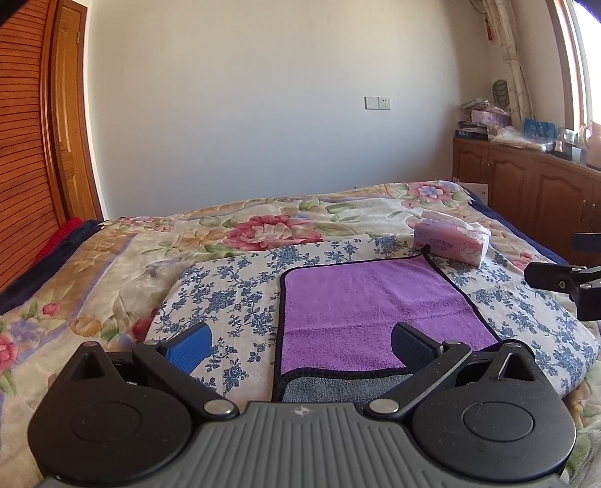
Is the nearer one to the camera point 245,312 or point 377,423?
point 377,423

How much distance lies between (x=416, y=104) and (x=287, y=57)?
888mm

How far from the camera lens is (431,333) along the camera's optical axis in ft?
1.090

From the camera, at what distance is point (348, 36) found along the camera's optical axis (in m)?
1.324

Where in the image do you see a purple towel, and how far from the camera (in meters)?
(372, 300), 0.414 meters

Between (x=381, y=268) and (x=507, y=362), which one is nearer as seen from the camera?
(x=507, y=362)

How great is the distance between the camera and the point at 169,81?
1.328m

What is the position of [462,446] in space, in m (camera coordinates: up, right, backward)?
(-0.039, 0.033, -0.042)

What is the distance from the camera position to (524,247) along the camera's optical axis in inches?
23.08

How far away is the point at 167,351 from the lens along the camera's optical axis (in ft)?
0.326

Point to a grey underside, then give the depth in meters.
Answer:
[338, 390], 0.249 meters

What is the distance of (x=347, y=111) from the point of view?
1.556m

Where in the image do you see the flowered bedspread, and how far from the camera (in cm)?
[263,222], 84.9 cm

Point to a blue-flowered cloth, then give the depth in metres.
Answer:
(233, 285), 0.496 metres

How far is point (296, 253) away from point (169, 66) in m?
1.599

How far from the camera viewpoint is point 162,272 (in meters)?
0.595

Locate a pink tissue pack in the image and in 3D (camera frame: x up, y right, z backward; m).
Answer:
(451,244), at (0.032, 0.295, -0.506)

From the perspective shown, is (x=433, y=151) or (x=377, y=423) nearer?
(x=377, y=423)

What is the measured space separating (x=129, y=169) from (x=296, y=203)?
1.341 meters

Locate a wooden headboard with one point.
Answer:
(23,150)

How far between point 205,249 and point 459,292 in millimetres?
601

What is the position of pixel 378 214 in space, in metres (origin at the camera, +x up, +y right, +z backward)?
(0.143, 0.231, -0.846)

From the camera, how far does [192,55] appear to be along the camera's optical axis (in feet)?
4.177
